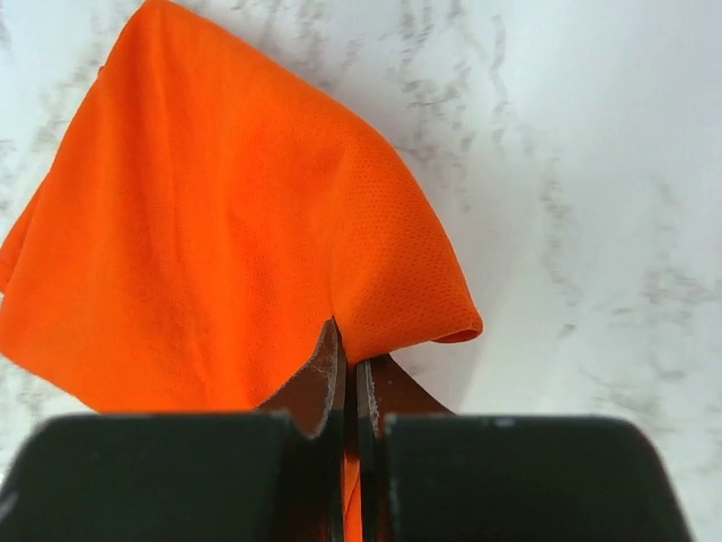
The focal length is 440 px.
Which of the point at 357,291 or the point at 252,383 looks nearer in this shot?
the point at 357,291

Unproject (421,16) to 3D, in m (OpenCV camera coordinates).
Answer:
(0.032, -0.130, 0.223)

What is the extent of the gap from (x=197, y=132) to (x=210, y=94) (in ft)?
0.063

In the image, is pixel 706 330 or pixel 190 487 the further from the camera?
pixel 706 330

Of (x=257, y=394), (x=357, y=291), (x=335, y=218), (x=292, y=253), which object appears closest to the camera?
(x=357, y=291)

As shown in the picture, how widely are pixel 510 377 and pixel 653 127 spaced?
15.1 centimetres

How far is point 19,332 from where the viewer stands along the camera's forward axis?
233mm

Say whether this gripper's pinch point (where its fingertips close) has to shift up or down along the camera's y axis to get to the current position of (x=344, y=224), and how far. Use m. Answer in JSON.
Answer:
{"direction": "up", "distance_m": 0.036}

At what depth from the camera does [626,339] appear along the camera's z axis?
0.238 meters

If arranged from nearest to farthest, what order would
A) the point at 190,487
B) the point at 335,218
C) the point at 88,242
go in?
1. the point at 190,487
2. the point at 335,218
3. the point at 88,242

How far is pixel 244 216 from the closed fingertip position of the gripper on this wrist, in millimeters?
84

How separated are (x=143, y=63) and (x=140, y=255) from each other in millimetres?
97

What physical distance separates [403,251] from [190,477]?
104mm

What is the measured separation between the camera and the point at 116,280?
0.223 meters

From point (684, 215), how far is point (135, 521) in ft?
0.910

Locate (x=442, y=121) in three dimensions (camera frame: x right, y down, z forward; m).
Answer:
(0.044, -0.078, 0.228)

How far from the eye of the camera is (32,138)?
0.777ft

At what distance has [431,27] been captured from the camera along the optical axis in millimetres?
223

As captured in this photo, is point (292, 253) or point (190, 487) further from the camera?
point (292, 253)

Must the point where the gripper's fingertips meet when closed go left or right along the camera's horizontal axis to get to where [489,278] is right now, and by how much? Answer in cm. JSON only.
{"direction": "right", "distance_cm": 7.2}

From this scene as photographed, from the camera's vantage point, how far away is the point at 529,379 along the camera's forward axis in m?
0.243

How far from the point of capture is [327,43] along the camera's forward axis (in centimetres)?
22.6

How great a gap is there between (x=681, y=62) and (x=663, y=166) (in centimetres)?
5.2

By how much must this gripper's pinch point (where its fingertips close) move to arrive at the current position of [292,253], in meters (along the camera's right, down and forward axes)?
(-0.026, -0.028, 0.035)

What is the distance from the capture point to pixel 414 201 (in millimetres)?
136

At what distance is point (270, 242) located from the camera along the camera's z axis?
192 millimetres

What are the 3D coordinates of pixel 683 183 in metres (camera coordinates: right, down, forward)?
(0.169, -0.046, 0.228)
